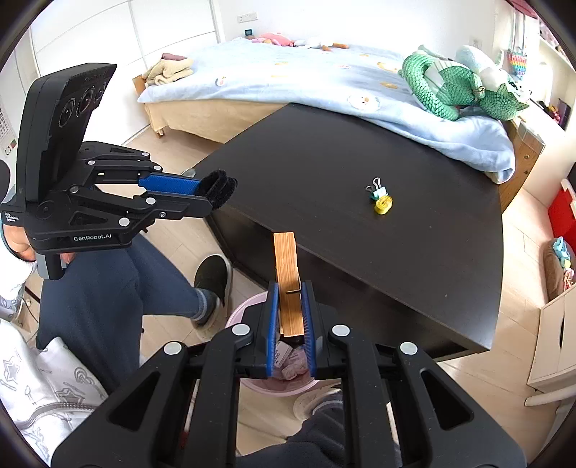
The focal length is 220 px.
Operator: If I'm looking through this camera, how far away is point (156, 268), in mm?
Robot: 324
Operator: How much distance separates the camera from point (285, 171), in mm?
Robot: 373
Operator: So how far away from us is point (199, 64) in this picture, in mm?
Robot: 1030
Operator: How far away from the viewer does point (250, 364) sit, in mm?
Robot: 66
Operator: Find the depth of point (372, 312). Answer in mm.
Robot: 341
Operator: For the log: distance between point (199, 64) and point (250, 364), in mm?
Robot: 1585
